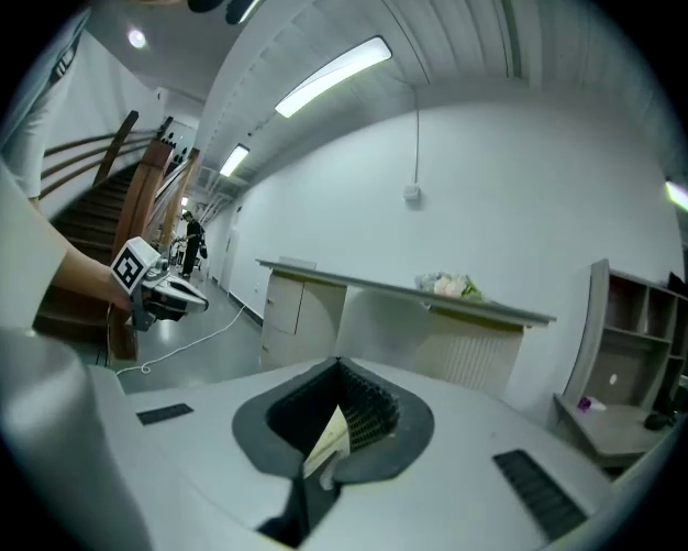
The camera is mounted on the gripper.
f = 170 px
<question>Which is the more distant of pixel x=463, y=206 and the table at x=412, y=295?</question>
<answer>Pixel x=463, y=206</answer>
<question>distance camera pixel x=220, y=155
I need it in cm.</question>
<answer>Roughly 224 cm</answer>
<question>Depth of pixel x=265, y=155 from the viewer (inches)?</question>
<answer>Roughly 91 in</answer>
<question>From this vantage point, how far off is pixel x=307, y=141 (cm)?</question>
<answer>Roughly 179 cm</answer>
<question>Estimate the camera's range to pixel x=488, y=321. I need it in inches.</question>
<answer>Roughly 11 in</answer>
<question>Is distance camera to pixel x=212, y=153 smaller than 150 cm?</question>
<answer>Nope</answer>
